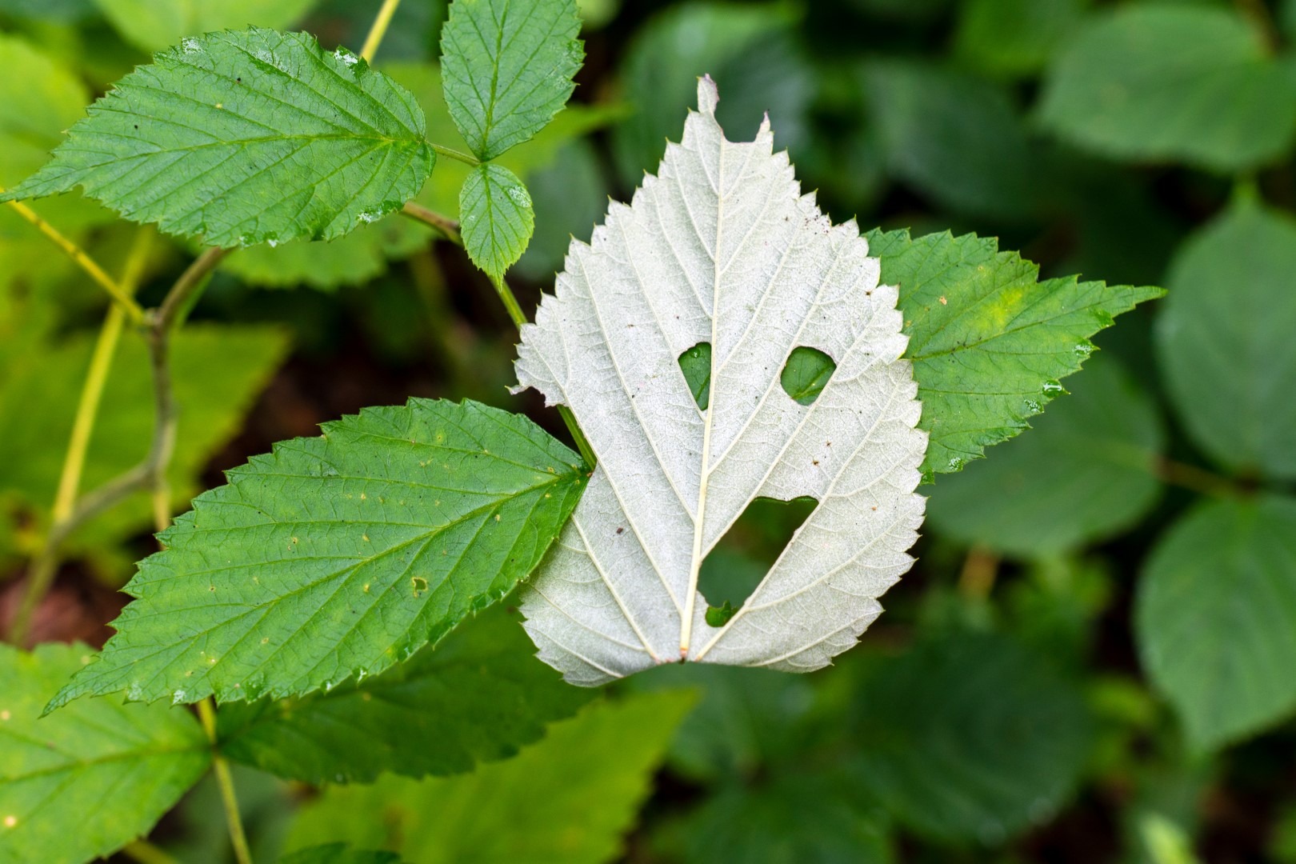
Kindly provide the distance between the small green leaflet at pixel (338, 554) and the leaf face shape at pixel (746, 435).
6.7 cm

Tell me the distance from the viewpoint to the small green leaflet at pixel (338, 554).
19.1 cm

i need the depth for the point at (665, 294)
19.6 cm

